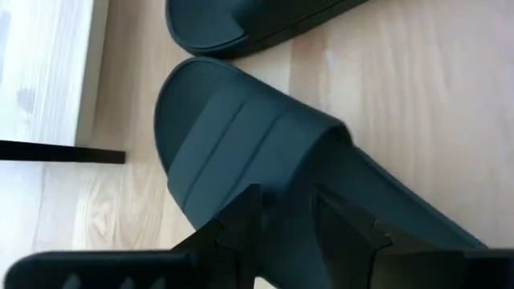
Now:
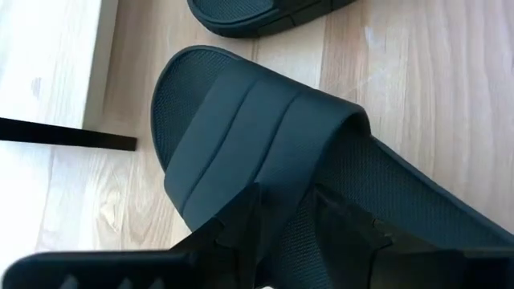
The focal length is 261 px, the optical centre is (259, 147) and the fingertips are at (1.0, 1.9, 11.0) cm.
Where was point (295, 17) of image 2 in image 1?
[264, 41]
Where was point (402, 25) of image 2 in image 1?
[355, 49]
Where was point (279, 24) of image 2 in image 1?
[250, 48]
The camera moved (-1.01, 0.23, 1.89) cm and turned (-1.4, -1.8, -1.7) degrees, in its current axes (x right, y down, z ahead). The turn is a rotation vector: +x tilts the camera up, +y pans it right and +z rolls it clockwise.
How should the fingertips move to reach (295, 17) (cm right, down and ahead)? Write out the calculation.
In image 1: (264, 41)
Lens distortion: small, but there's too little parallax to triangulate reliably
Depth: about 15.1 cm
Right of the camera = (x - centre x) * depth / focal length = (295 - 259) * 15.1 / 261 = 2.1 cm
Down from the camera = (y - centre y) * depth / focal length = (17 - 147) * 15.1 / 261 = -7.5 cm
From the fingertips = (right, down, depth) - fingertips = (2.1, -7.5, 15.1) - (1.0, 1.9, 11.0) = (1.1, -9.4, 4.1) cm
Between the fingers? no
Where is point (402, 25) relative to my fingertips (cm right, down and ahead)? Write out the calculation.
In image 1: (355, 49)
Lens distortion: small
Without the rotation = (355, 49) rotated by (1.4, 1.8, 1.7) degrees = (368, 43)
Disparity in x = 368 - 402 = -34 px
Pixels from centre = 368 - 259 = 109 px
Depth = (focal length * move right - pixels from centre * move ahead) / disparity = (261 * (-1.01) - 109 * 1.89) / (-34) = (-263.61 - 206.01) / (-34) = -469.62 / (-34) = 13.8 cm
Right of the camera = (x - centre x) * depth / focal length = (402 - 259) * 13.8 / 261 = 7.6 cm
Down from the camera = (y - centre y) * depth / focal length = (25 - 147) * 13.8 / 261 = -6.5 cm
From the fingertips = (right, down, depth) - fingertips = (7.6, -6.5, 13.8) - (1.0, 1.9, 11.0) = (6.6, -8.4, 2.8) cm
Between the fingers? no
